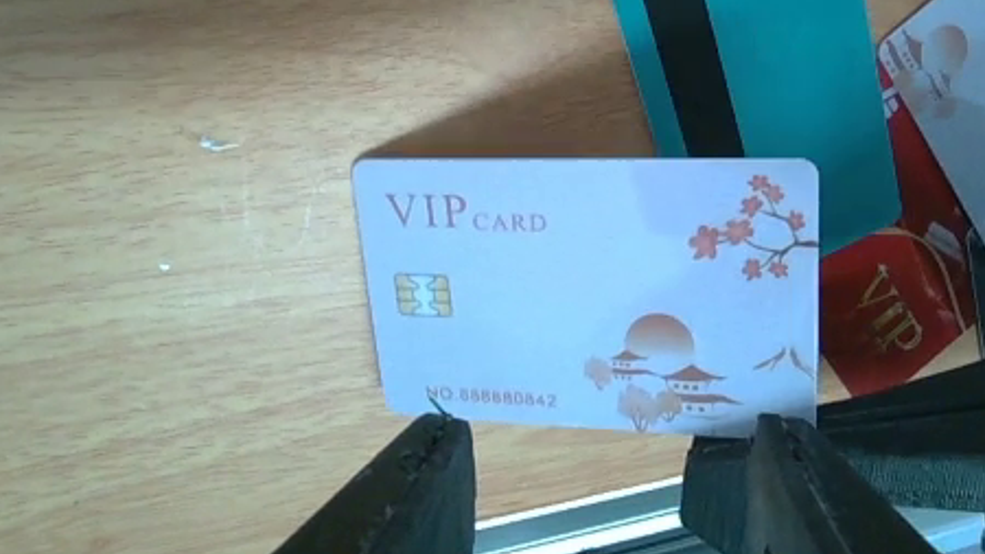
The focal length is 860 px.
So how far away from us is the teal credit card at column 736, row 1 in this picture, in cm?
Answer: about 17.5 cm
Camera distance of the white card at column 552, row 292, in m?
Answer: about 0.156 m
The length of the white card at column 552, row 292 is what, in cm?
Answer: about 8.5 cm
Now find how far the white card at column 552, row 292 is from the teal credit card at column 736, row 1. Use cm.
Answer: about 7.0 cm
